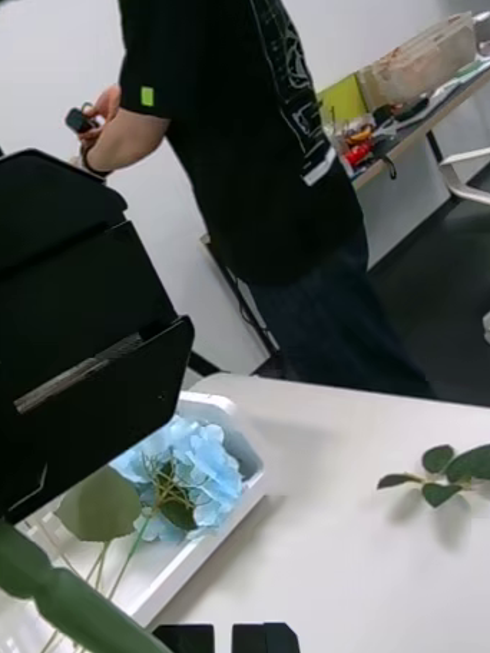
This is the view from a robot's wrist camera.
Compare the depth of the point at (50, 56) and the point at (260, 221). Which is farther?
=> The point at (50, 56) is deeper.
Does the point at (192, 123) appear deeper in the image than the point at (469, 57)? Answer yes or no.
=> No.
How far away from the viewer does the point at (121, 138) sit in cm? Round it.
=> 91 centimetres or so.
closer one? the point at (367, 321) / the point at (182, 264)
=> It looks like the point at (367, 321) is nearer.
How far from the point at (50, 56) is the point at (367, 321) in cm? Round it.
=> They're about 165 centimetres apart.
